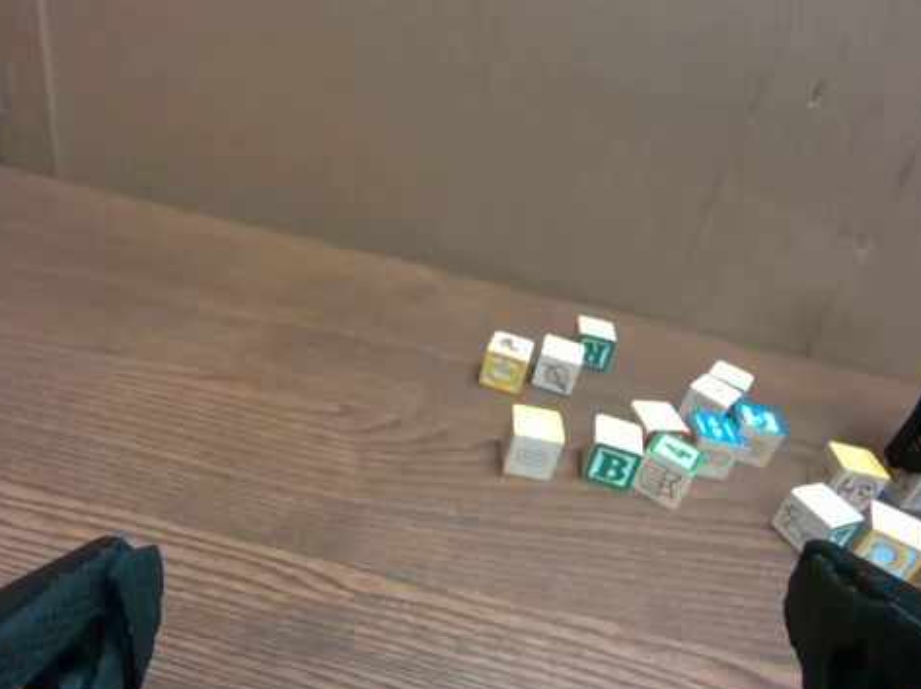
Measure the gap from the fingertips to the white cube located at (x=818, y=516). 344 mm
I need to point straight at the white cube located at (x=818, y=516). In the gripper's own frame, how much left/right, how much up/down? 211 mm right, then 171 mm down
